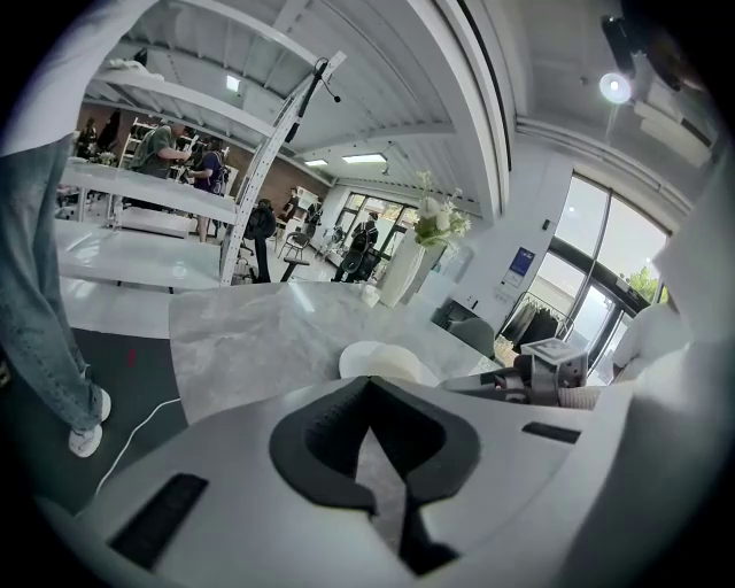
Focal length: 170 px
What's the distance from my viewpoint to point (x=521, y=231), in feet? 8.0 feet
Depth reading at point (x=342, y=202), in feet? 16.2 feet
How much farther off is point (x=466, y=209) than point (x=456, y=176), in feet? 1.9 feet
the depth at point (x=273, y=264), in feet? 9.8 feet
What's the depth of point (x=261, y=341) in this frame, in feet? 0.6 feet
Camera-to-point (x=376, y=142) range, in feet? 8.6 feet
